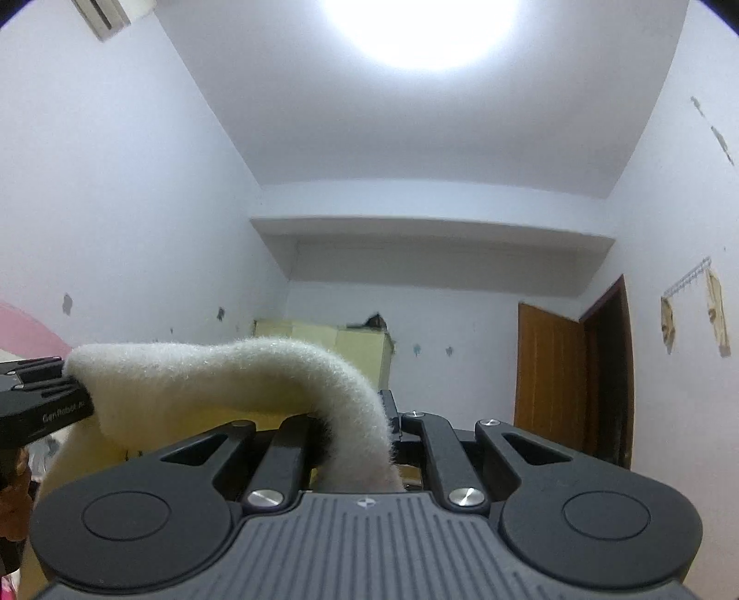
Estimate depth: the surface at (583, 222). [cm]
201 cm
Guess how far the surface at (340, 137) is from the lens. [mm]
2029 mm
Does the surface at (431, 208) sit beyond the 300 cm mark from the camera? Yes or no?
No
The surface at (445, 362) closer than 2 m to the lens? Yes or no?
No
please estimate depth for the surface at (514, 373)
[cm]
256 cm
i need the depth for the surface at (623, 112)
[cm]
128 cm
